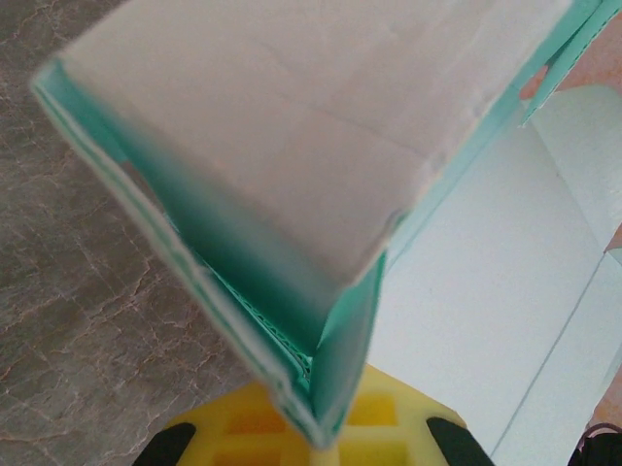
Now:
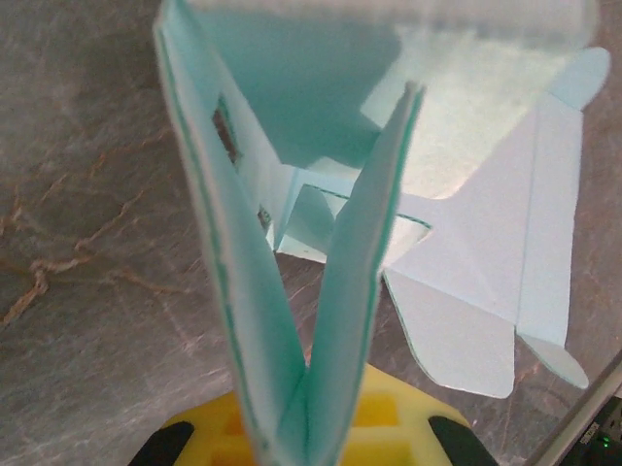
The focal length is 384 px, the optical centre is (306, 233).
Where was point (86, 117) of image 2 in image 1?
out of view
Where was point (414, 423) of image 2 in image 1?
on the gripper
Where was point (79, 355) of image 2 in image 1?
out of view
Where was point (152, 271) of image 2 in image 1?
[28, 426]
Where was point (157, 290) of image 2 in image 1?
[36, 440]
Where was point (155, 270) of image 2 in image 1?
[32, 425]
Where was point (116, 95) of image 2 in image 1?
out of view
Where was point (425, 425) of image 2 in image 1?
on the gripper
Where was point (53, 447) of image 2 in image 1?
out of view
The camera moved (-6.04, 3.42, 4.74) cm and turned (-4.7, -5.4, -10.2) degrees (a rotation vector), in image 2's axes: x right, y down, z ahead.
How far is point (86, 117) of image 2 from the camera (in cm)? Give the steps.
In image 1: out of view, so can't triangulate
Depth by eye ≈ 11.3 cm
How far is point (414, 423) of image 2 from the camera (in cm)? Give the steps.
In image 1: it moves with the camera, so can't triangulate
Depth by eye ≈ 6.2 cm
